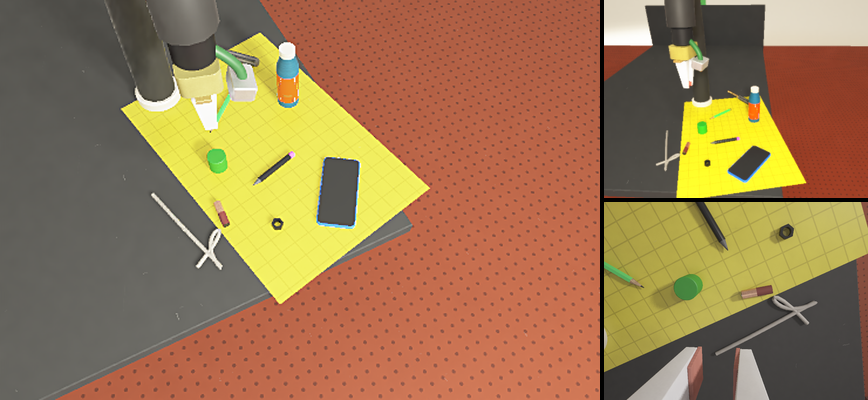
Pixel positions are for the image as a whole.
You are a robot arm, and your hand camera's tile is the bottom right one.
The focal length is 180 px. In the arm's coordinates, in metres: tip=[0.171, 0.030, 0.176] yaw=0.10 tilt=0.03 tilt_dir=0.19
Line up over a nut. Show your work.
Nut: pixel (790, 231)
Going straight down, the gripper lands at: (736, 280)
Error right in the image ~ 0.080 m
Error up in the image ~ 0.077 m
Image right, in the arm's axes = (cos(yaw), sin(yaw)) = (cos(0.10), sin(0.10)) = (0.995, 0.100)
Image up, in the arm's axes = (-sin(yaw), cos(yaw)) = (-0.100, 0.995)
Move = error right * image right + error up * image up = 0.080 * (0.995, 0.100) + 0.077 * (-0.100, 0.995) = (0.072, 0.085) m
Target = tip + move = (0.171, 0.030) + (0.072, 0.085) = (0.243, 0.115) m
Length of the move = sqrt(0.072**2 + 0.085**2) = 0.111 m
Lined up before moving (within 0.02 m)? 0.111 >= 0.02, so no
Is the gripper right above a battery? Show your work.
Battery: pixel (756, 291)
Going straight down, the gripper lands at: (736, 280)
Error right in the image ~ 0.033 m
Error up in the image ~ -0.014 m
Image right, in the arm's axes = (cos(yaw), sin(yaw)) = (cos(0.10), sin(0.10)) = (0.995, 0.100)
Image up, in the arm's axes = (-sin(yaw), cos(yaw)) = (-0.100, 0.995)
Move = error right * image right + error up * image up = 0.033 * (0.995, 0.100) + (-0.014) * (-0.100, 0.995) = (0.034, -0.011) m
Target = tip + move = (0.171, 0.030) + (0.034, -0.011) = (0.205, 0.019) m
Length of the move = sqrt(0.034**2 + (-0.011)**2) = 0.036 m
Lined up (within 0.02 m)? 0.036 >= 0.02, so no
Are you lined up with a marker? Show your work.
Marker: pixel (709, 218)
Going straight down, the gripper lands at: (736, 280)
Error right in the image ~ -0.041 m
Error up in the image ~ 0.093 m
Image right, in the arm's axes = (cos(yaw), sin(yaw)) = (cos(0.10), sin(0.10)) = (0.995, 0.100)
Image up, in the arm's axes = (-sin(yaw), cos(yaw)) = (-0.100, 0.995)
Move = error right * image right + error up * image up = -0.041 * (0.995, 0.100) + 0.093 * (-0.100, 0.995) = (-0.050, 0.088) m
Target = tip + move = (0.171, 0.030) + (-0.050, 0.088) = (0.121, 0.118) m
Length of the move = sqrt((-0.050)**2 + 0.088**2) = 0.101 m
Lined up (within 0.02 m)? 0.101 >= 0.02, so no
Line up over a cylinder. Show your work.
Cylinder: pixel (688, 287)
Going straight down, the gripper lands at: (736, 280)
Error right in the image ~ -0.070 m
Error up in the image ~ -0.005 m
Image right, in the arm's axes = (cos(yaw), sin(yaw)) = (cos(0.10), sin(0.10)) = (0.995, 0.100)
Image up, in the arm's axes = (-sin(yaw), cos(yaw)) = (-0.100, 0.995)
Move = error right * image right + error up * image up = -0.070 * (0.995, 0.100) + (-0.005) * (-0.100, 0.995) = (-0.069, -0.012) m
Target = tip + move = (0.171, 0.030) + (-0.069, -0.012) = (0.102, 0.018) m
Length of the move = sqrt((-0.069)**2 + (-0.012)**2) = 0.070 m
Lined up before moving (within 0.02 m)? 0.070 >= 0.02, so no
